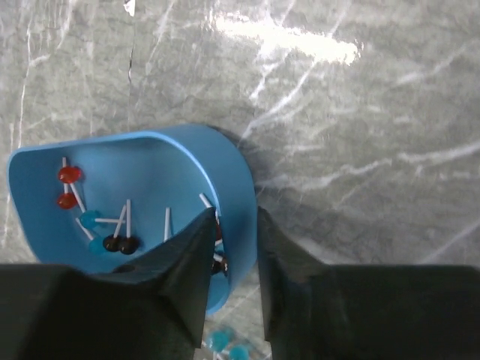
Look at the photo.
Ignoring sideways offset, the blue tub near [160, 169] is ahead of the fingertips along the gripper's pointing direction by 5 cm.
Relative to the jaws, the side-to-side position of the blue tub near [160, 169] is 5 cm to the left.
